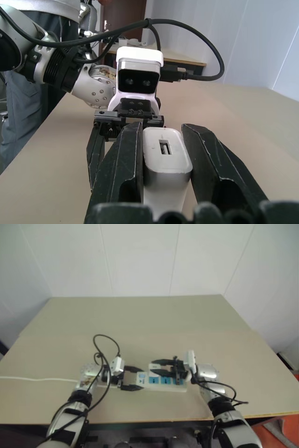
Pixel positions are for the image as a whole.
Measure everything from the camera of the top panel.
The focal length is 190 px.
The camera's distance to the white charger @ x=165, y=157 comes out to 8.4 cm.
From the viewpoint of this photo, the surface at x=140, y=205 is 5.0 cm away.
Measured from the camera, the surface at x=123, y=151 is 6.9 cm away.
In this image, the depth of the surface at x=88, y=55 is roughly 27.0 cm.
In this image, the depth of the surface at x=190, y=178 is roughly 8.3 cm.
Checking the surface at x=188, y=168 against the surface at x=26, y=18, the one with less depth is the surface at x=188, y=168.
